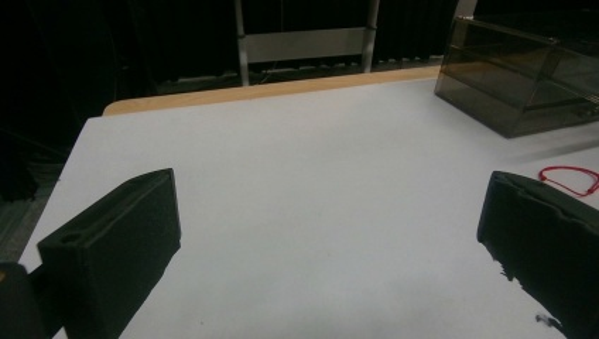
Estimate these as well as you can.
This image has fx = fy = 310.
Q: Estimate depth: the box at (524, 85).
A: 314 mm
Q: From this vantage point, how far off is pixel (476, 76)?
A: 368 mm
Q: Compute the depth of pixel (324, 298) in camera coordinates.
A: 189 mm
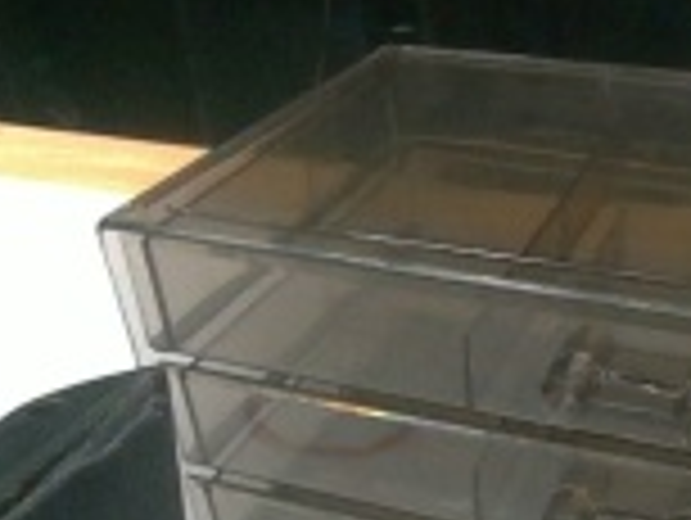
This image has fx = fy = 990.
Q: Estimate depth: the top drawer handle at (639, 382).
A: 178 mm
Q: From this vantage point, how far off is pixel (164, 42)?
A: 1560 mm
Q: Compute the depth of pixel (115, 65) in camera coordinates.
A: 1613 mm
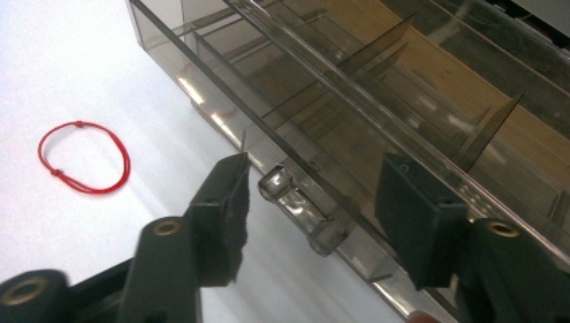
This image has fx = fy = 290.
Q: Estimate depth: pixel (205, 228).
A: 73 mm
Q: From this vantage point, how far off is pixel (234, 182)?
A: 84 mm
Q: Compute the depth of pixel (46, 62) in camera coordinates.
A: 212 mm
